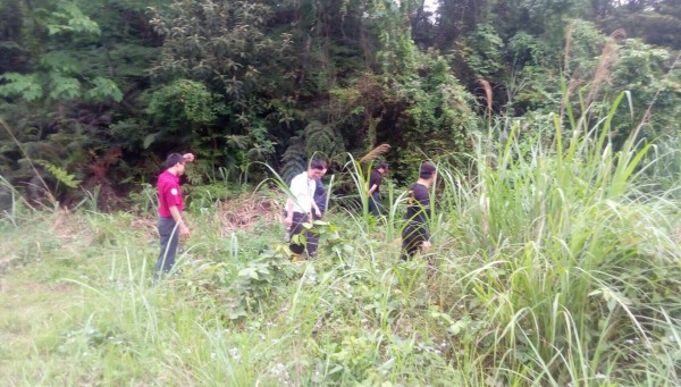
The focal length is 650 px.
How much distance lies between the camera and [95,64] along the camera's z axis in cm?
1178

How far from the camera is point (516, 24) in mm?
14664

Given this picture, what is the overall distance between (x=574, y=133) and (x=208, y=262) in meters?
3.45

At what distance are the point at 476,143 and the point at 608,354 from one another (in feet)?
7.21

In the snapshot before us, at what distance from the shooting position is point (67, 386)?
4.07 metres

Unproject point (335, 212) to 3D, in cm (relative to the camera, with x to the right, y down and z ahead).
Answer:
(-7, 27, 903)

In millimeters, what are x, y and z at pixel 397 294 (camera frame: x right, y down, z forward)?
(426, 750, 4793)

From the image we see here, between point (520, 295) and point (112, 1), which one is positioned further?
point (112, 1)

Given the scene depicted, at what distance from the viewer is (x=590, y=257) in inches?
165

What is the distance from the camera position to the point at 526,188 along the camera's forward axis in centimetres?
469

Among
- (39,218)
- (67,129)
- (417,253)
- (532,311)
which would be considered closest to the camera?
(532,311)

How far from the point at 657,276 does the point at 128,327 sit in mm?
3632

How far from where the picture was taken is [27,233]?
27.8 ft

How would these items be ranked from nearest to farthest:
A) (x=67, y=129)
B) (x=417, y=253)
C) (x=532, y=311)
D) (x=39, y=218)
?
(x=532, y=311) → (x=417, y=253) → (x=39, y=218) → (x=67, y=129)

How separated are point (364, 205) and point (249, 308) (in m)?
1.23

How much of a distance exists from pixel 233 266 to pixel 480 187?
2.13 m

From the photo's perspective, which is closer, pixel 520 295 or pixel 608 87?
pixel 520 295

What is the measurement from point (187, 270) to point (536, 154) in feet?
9.84

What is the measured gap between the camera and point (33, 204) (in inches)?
411

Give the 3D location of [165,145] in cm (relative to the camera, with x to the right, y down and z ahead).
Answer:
(-337, -92, 1240)

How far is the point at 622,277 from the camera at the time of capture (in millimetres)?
4227

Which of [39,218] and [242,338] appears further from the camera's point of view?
[39,218]

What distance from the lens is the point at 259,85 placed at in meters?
11.9
